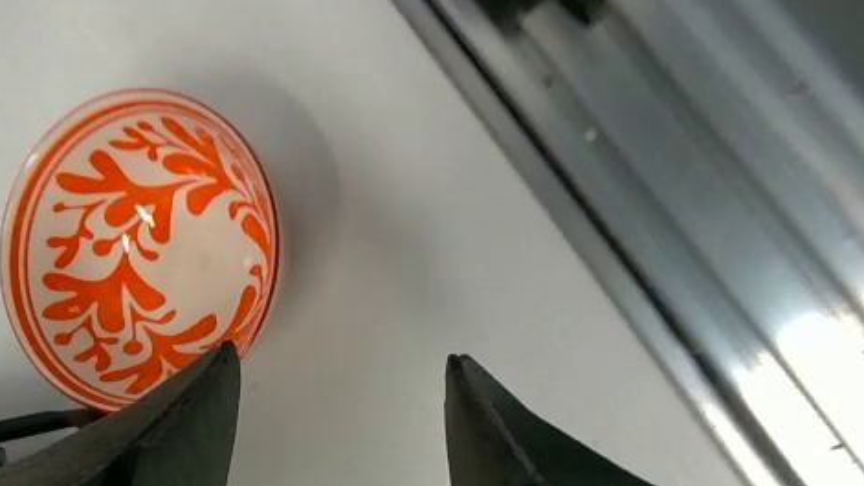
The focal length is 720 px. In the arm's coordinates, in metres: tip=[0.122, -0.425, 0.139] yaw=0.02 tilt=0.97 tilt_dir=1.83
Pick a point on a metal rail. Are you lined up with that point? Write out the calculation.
Metal rail: pixel (666, 206)
Where the gripper would land if lowered vertically: (470, 345)
Error right in the picture ≈ 0.070 m
Error up in the picture ≈ 0.050 m
Picture right, in the arm's axes = (cos(yaw), sin(yaw)) = (cos(0.02), sin(0.02)) = (1.000, 0.020)
Picture up, in the arm's axes = (-sin(yaw), cos(yaw)) = (-0.020, 1.000)
Move = error right * picture right + error up * picture up = 0.070 * (1.000, 0.020) + 0.050 * (-0.020, 1.000) = (0.069, 0.051) m
New position = tip + move = (0.122, -0.425) + (0.069, 0.051) = (0.191, -0.374) m
Length of the move = sqrt(0.069^2 + 0.051^2) = 0.086 m
Lined up (within 0.02 m)? 0.086 >= 0.02, so no
